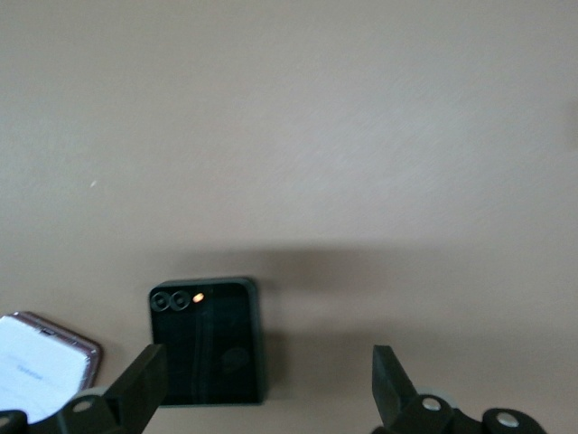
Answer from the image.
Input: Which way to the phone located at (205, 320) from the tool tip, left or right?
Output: Left for the phone located at (205, 320).
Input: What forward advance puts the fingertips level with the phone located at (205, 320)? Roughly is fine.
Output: About 5 centimeters, forward only.
